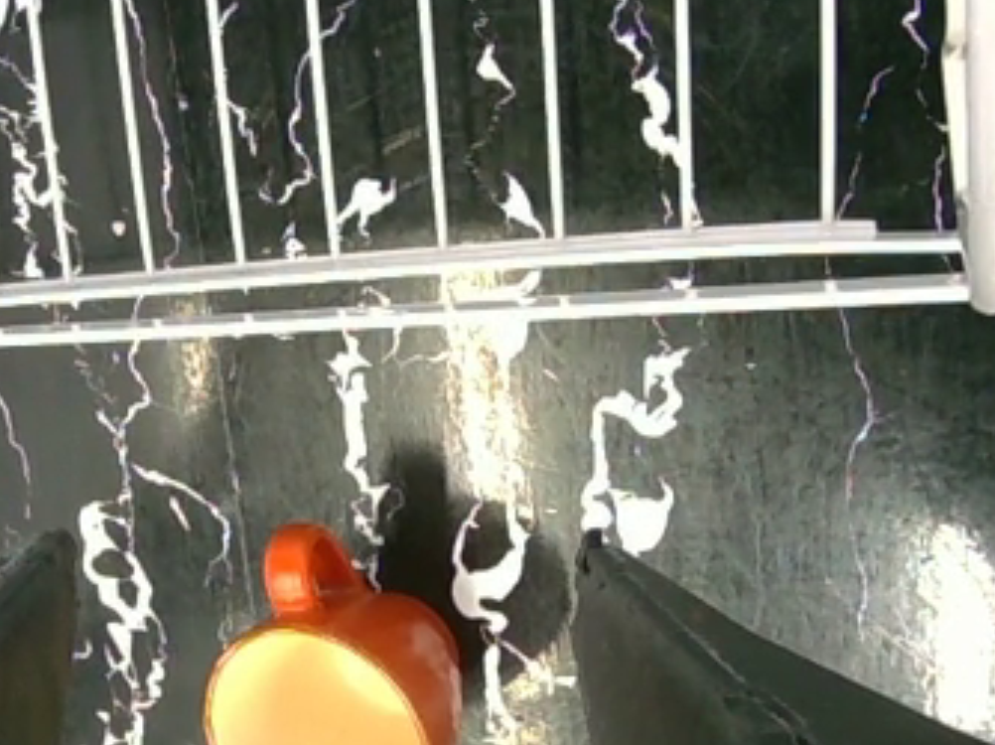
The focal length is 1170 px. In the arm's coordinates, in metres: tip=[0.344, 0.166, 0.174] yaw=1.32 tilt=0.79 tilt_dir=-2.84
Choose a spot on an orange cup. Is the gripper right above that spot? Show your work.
Orange cup: pixel (335, 719)
Where the gripper would land: (633, 368)
Offset right in the image ≈ -0.056 m
Offset up in the image ≈ -0.084 m
Image right, in the arm's axes = (cos(yaw), sin(yaw)) = (cos(1.32), sin(1.32)) = (0.248, 0.969)
Image up, in the arm's axes = (-sin(yaw), cos(yaw)) = (-0.969, 0.248)
Move = offset right · image right + offset up · image up = -0.056 · (0.248, 0.969) + (-0.084) · (-0.969, 0.248) = (0.068, -0.075) m
Target = tip + move = (0.344, 0.166) + (0.068, -0.075) = (0.412, 0.091) m
Length of the move = √(0.068² + (-0.075)²) = 0.101 m
Lined up (within 0.02 m)? 0.101 ≥ 0.02, so no
